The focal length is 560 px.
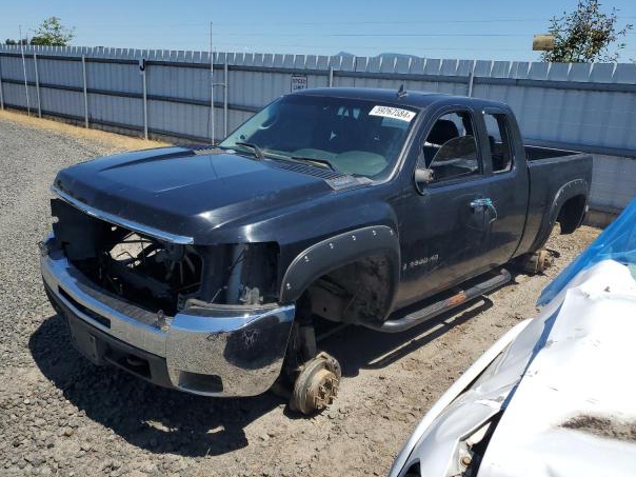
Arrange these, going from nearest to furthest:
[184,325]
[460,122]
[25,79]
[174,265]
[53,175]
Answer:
[184,325], [174,265], [460,122], [53,175], [25,79]

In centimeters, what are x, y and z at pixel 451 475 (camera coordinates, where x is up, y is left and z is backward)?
(-78, -44, -186)

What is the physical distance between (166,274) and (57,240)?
2.63 ft

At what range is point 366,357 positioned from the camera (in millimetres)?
4403

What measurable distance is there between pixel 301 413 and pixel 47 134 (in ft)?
51.2

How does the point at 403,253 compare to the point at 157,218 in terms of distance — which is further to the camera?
the point at 403,253

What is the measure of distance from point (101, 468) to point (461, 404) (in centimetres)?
192

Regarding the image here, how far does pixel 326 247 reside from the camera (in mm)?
3104

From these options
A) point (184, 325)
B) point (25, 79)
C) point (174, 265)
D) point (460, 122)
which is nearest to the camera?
point (184, 325)

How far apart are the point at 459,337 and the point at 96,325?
305 centimetres

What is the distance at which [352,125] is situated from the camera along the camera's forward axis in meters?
4.13

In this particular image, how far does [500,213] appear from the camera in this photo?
4.73m

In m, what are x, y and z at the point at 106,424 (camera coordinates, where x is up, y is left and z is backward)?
(-1.09, 1.24, -3.30)

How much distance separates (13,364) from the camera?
382 cm

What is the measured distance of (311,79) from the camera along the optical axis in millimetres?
12384

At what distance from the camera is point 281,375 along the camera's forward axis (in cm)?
354

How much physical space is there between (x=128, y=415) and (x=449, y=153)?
9.53 ft

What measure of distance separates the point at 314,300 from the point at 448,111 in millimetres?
1824

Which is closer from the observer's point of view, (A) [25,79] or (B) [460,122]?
(B) [460,122]

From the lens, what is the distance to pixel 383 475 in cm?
310

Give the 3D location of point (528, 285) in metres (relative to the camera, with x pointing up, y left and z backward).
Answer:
(-0.53, -2.33, -6.28)

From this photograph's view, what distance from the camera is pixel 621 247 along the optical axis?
12.0 feet

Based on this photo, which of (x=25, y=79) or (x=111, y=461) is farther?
(x=25, y=79)
